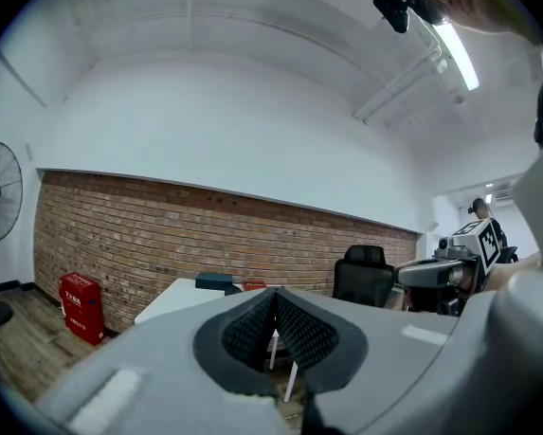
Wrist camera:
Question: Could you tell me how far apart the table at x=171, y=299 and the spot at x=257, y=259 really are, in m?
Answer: Approx. 0.660 m

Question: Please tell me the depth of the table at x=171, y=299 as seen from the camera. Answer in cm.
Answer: Approx. 59.3 cm

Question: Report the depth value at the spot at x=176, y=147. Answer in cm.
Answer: Approx. 87.5 cm

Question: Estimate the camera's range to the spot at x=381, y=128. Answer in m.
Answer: Approx. 1.691 m

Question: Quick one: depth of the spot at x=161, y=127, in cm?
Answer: Approx. 84.8 cm

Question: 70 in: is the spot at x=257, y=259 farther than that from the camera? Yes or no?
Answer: No

